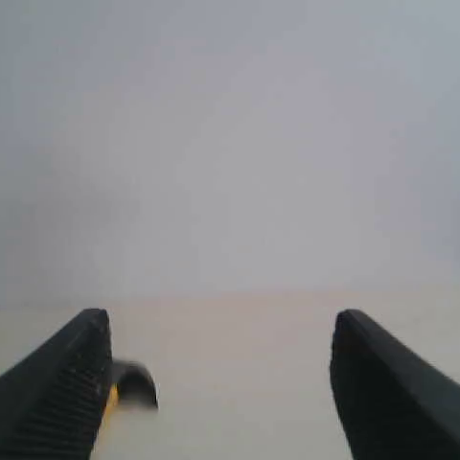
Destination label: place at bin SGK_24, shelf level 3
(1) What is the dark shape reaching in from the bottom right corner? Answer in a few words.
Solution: A gripper finger
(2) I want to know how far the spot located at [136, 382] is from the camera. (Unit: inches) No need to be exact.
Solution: 20 inches.
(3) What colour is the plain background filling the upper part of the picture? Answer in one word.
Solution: Grey
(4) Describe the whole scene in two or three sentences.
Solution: Two dark gripper fingers reach in from the bottom corners over a pale, mostly empty surface, with a plain grey background behind it. A dark object with a curved end and a yellow-orange part is partly hidden by the left finger. The picture is quite blurry.
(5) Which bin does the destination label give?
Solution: The label gives bin SGK_24.
